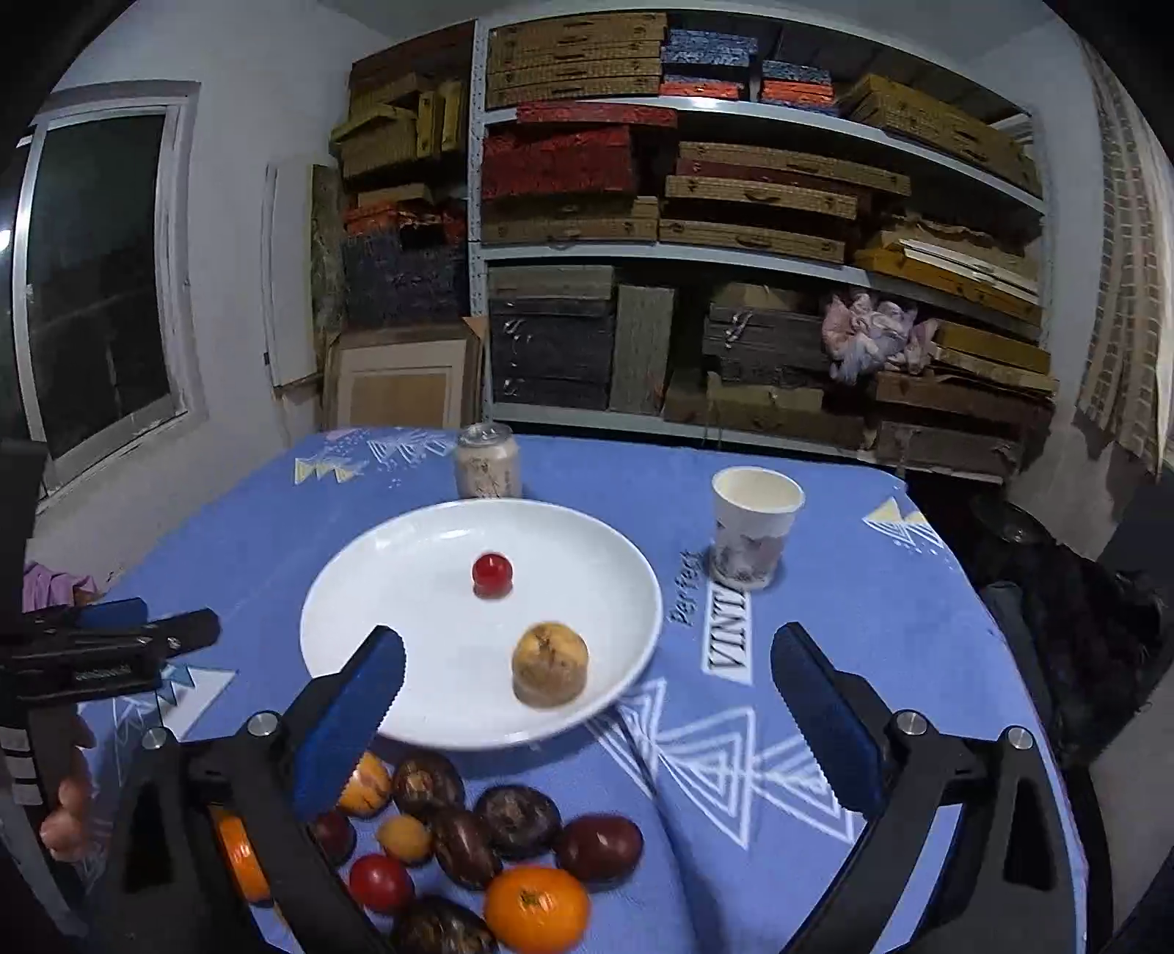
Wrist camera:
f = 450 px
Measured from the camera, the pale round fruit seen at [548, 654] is 24.7 centimeters away.
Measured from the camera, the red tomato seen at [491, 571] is 33.3 centimeters away.
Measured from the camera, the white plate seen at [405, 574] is 35.7 centimeters away.
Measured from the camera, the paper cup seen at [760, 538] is 32.5 centimeters away.
